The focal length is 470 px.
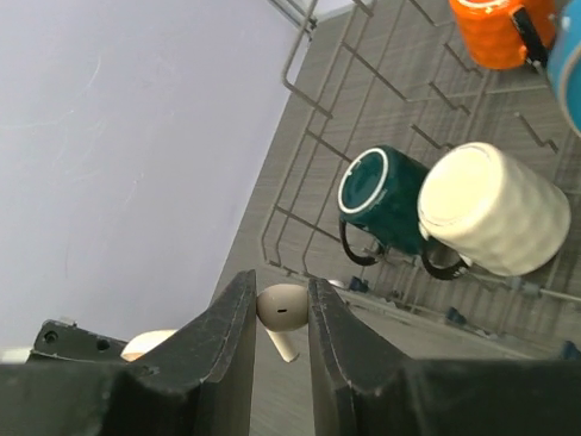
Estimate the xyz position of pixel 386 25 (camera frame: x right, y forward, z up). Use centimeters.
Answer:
(14.6, 72.1, 29.3)

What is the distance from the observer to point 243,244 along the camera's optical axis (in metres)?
0.77

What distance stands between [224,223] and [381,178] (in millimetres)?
498

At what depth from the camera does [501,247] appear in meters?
0.35

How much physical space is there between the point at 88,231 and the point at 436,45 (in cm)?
57.3

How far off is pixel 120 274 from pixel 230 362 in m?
0.73

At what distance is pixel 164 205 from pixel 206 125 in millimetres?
161

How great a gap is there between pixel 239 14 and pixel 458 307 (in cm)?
65.9

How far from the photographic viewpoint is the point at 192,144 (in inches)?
32.24

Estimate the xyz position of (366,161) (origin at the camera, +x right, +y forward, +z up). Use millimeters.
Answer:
(72, 451, 54)

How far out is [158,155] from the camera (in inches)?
30.85

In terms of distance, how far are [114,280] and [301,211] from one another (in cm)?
32.7

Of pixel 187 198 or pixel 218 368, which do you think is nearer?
pixel 218 368

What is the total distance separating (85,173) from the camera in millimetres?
712

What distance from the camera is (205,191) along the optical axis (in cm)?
84.1

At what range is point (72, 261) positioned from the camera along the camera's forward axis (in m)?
0.71

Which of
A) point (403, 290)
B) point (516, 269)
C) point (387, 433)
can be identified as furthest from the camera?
point (403, 290)

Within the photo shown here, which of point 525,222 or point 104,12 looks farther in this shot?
point 104,12

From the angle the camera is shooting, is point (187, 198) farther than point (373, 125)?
Yes

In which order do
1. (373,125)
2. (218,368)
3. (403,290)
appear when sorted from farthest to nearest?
1. (373,125)
2. (403,290)
3. (218,368)

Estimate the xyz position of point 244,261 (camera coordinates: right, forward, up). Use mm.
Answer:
(-74, 750, -70)

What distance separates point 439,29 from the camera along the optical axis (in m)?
0.63

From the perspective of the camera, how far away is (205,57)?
821 millimetres
